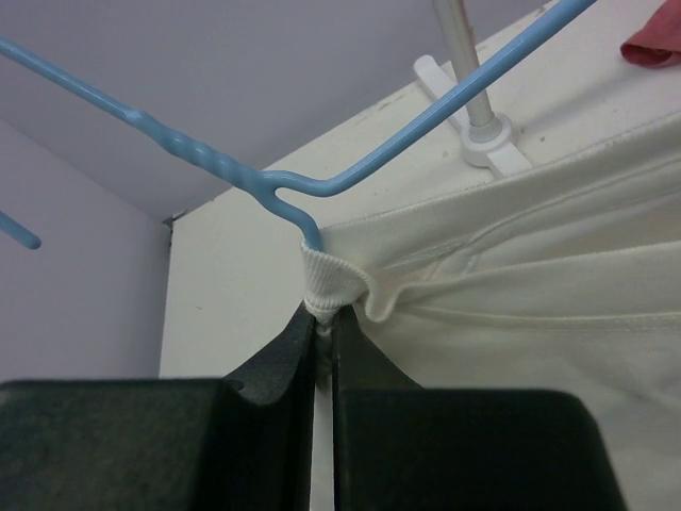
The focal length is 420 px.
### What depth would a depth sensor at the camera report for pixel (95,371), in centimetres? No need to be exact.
55 cm

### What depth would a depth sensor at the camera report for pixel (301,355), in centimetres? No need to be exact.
9 cm

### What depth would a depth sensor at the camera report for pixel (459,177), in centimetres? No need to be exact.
48 cm

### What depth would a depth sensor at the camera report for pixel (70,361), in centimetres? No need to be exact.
52 cm

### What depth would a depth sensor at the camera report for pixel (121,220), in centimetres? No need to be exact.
70 cm

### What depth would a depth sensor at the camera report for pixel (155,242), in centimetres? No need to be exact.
75 cm

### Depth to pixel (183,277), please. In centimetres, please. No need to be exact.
66 cm

